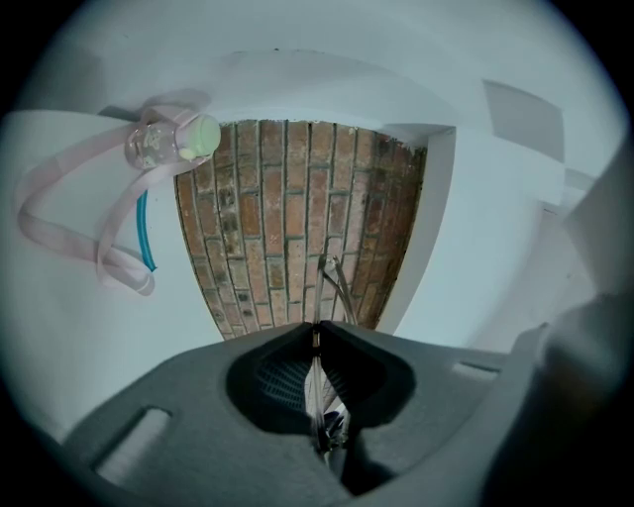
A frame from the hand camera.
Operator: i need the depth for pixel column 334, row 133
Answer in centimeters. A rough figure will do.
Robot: 32 centimeters
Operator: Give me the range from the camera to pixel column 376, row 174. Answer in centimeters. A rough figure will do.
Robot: 38 centimeters
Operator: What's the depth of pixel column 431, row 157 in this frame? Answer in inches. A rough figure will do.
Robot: 12 inches
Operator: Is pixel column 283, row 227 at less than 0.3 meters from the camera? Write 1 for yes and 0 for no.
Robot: 0
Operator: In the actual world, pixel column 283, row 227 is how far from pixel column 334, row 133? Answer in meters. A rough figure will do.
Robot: 0.28 meters
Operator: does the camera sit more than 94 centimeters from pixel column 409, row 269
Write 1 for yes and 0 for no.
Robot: 0
